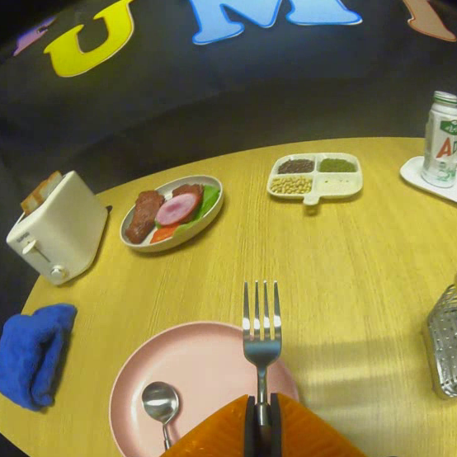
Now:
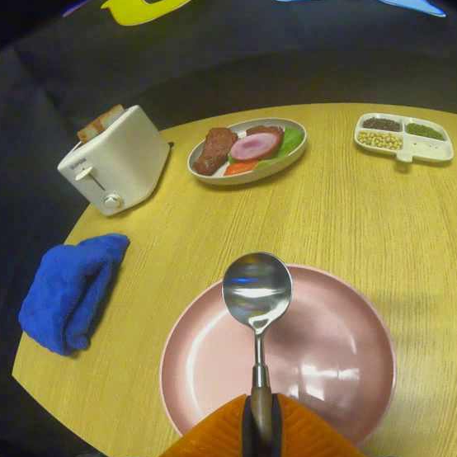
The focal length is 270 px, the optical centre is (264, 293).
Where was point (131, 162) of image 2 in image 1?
[71, 233]
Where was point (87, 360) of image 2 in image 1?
[53, 414]
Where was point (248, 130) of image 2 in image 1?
[174, 191]
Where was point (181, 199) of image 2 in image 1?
[117, 267]
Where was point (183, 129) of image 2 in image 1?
[118, 192]
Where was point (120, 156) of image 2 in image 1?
[60, 227]
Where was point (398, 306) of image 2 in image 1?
[305, 347]
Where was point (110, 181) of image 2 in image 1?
[53, 253]
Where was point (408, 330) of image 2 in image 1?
[318, 368]
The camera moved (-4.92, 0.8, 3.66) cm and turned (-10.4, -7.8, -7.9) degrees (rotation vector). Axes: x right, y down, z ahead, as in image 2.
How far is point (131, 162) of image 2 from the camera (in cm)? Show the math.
Same point in image 1: (71, 233)
Lens distortion: too large to triangulate
Depth by eye ≈ 34.2 cm
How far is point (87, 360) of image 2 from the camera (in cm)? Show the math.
Same point in image 1: (53, 414)
Lens distortion: too large to triangulate
Depth by eye ≈ 29.5 cm
